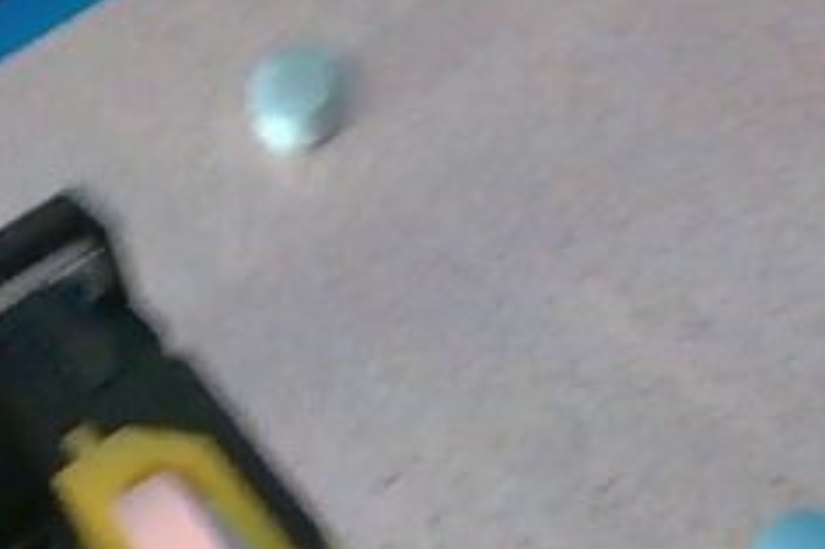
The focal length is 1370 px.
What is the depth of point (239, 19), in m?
0.771
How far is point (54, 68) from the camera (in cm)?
77.1
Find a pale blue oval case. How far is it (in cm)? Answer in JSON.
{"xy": [295, 96], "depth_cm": 67.4}
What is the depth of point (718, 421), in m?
0.531
